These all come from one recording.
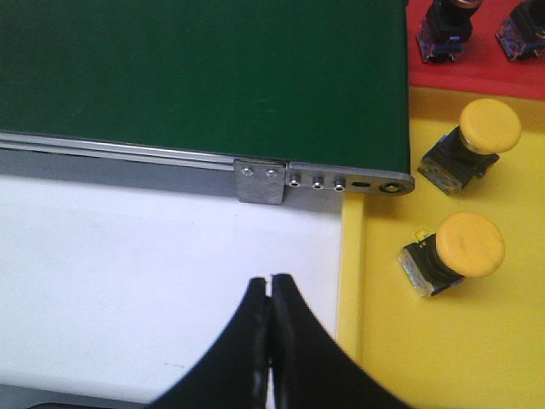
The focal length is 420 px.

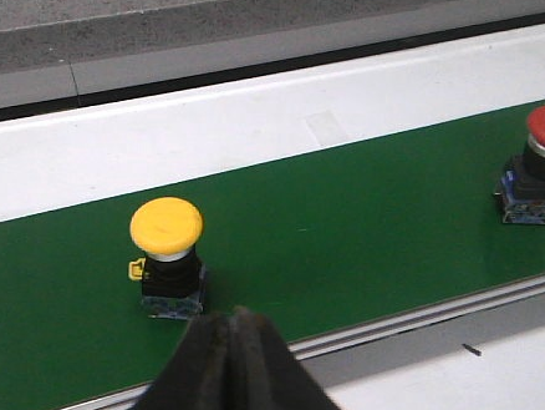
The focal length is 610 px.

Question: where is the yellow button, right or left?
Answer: Left.

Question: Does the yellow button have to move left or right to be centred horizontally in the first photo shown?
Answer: Left.

